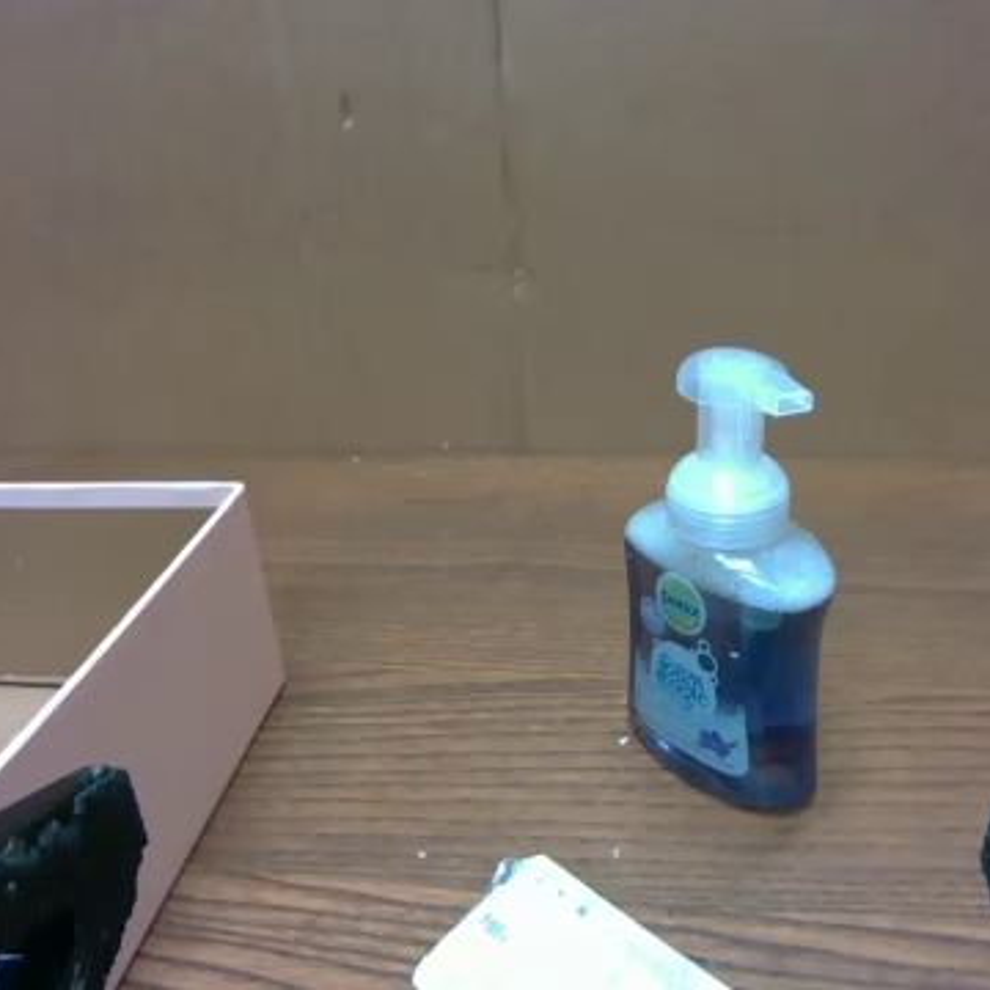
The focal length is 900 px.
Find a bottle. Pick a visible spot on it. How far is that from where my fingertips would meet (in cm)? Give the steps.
Where the fingertips would meet: at (548, 819), depth ≈ 9.5 cm
Bottle: at (727, 565), depth ≈ 30.4 cm
Forward = object depth − fingertip depth = 30.4 − 9.5 = 20.9 cm
Right of the fingertips ≈ 6.1 cm
Down from the fingertips ≈ -1.0 cm
Straight-line distance = √(forward² + right² + down²) = √(20.9² + 6.1² + (-1.0)²) = 21.8 cm
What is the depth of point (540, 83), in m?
0.528
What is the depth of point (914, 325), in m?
0.563
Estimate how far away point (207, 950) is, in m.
0.292
